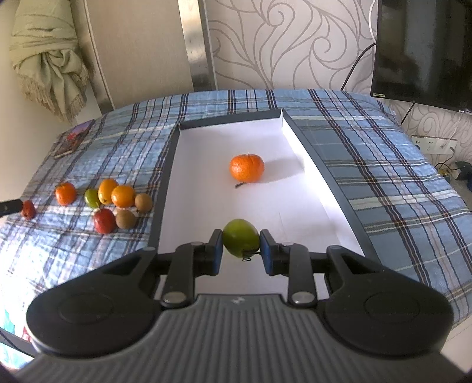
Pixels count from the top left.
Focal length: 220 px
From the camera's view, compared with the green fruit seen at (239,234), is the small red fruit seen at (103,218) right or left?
Left.
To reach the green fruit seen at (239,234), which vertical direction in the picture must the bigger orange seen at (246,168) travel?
Down.
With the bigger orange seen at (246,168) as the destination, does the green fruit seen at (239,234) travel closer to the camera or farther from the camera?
Farther.
